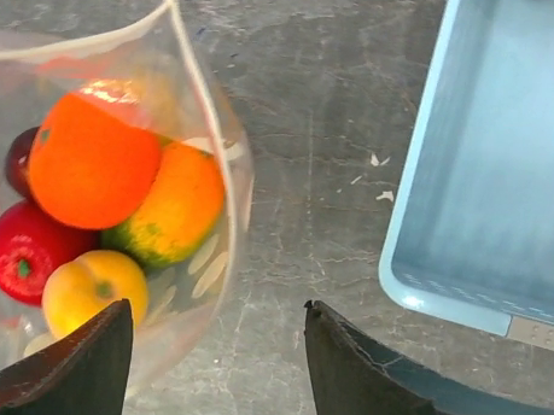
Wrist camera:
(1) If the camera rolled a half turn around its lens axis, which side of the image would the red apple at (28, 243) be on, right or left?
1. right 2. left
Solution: 1. right
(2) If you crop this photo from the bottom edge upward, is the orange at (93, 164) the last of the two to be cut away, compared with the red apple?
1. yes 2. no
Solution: 1. yes
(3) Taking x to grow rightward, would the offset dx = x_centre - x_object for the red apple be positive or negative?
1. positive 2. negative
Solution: 1. positive
